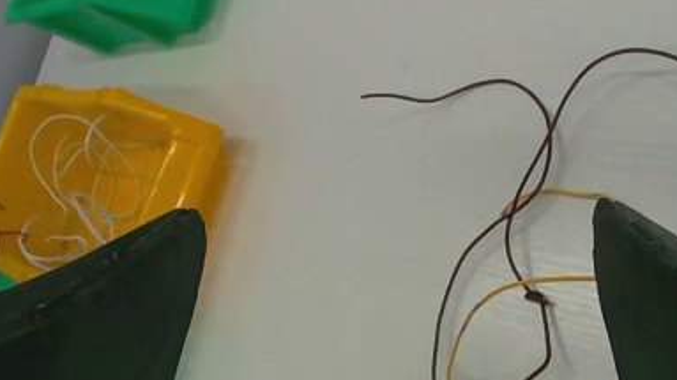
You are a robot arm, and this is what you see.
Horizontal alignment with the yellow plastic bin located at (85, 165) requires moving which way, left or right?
left
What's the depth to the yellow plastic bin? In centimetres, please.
51.4
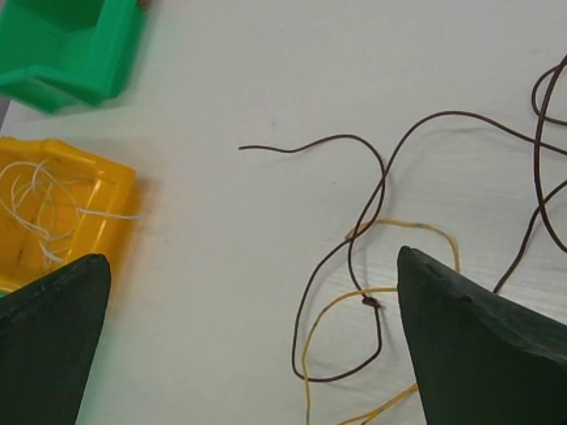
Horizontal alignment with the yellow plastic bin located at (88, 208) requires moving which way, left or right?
left
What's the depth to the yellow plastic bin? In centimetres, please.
40.1
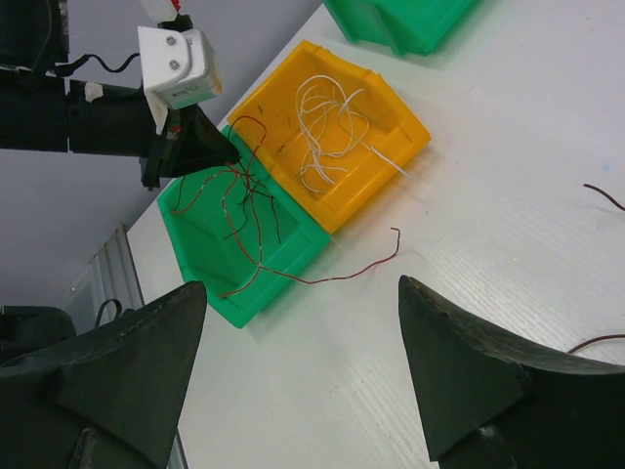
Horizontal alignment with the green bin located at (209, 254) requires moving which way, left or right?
left
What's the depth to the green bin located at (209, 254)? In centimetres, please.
40.4
